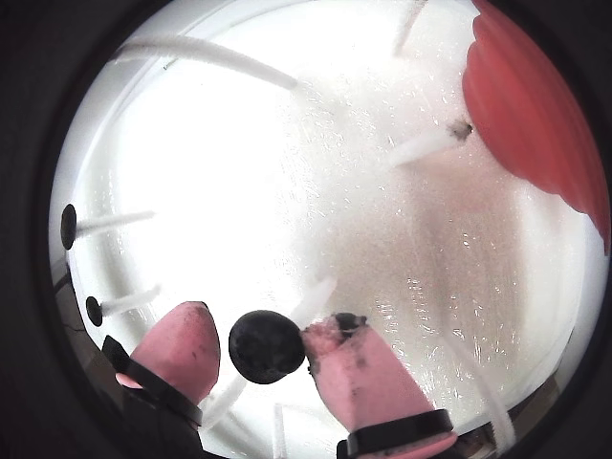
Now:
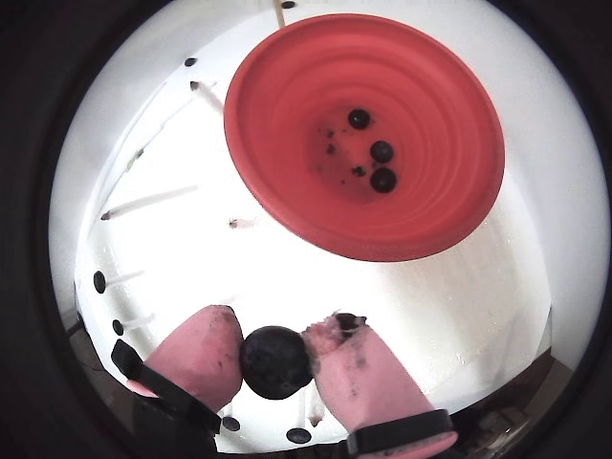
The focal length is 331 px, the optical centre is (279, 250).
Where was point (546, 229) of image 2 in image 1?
out of view
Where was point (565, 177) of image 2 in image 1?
out of view
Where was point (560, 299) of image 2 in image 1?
out of view
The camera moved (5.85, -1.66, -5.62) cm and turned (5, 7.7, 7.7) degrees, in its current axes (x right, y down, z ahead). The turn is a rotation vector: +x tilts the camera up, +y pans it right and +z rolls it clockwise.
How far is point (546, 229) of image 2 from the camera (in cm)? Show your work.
In image 1: out of view, so can't triangulate
Depth by eye ≈ 16.7 cm
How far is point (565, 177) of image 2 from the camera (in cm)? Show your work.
In image 1: out of view, so can't triangulate
Depth by eye ≈ 16.9 cm
